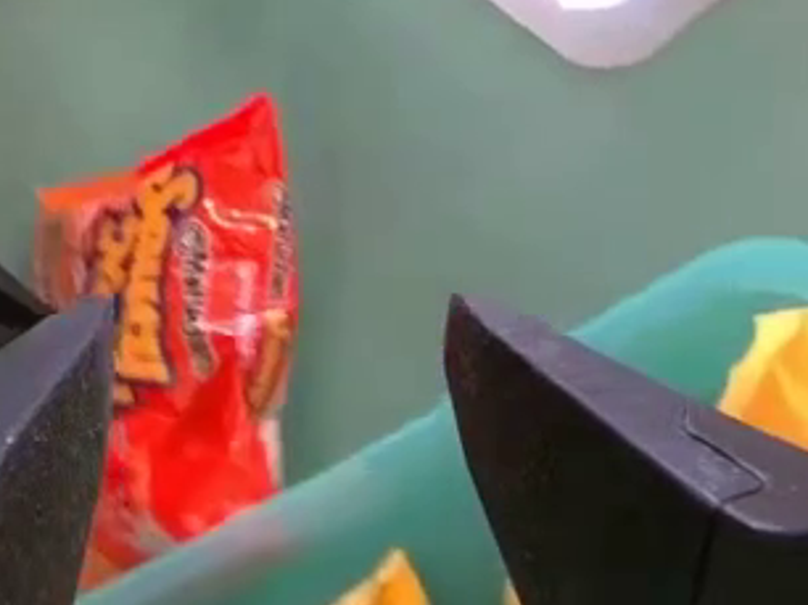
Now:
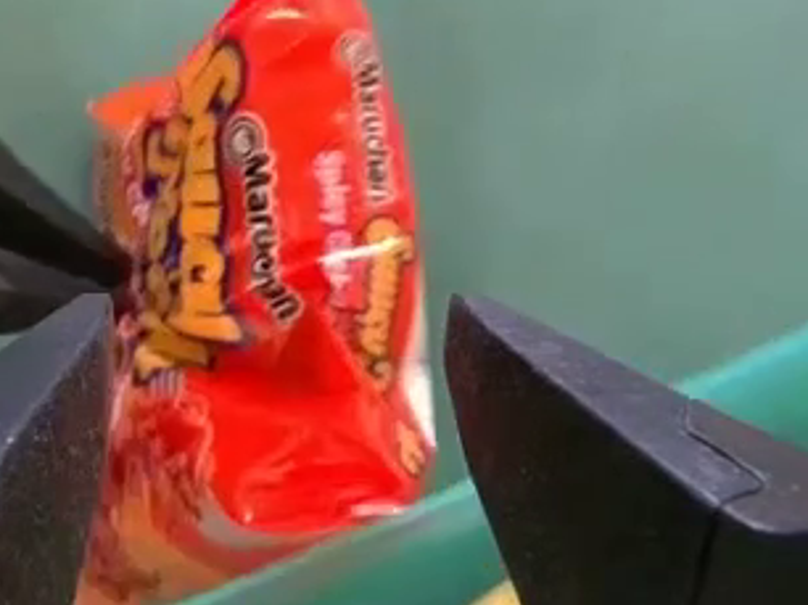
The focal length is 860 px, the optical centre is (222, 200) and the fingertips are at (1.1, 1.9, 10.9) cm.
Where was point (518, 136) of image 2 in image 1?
[384, 243]
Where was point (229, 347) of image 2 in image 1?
[159, 387]
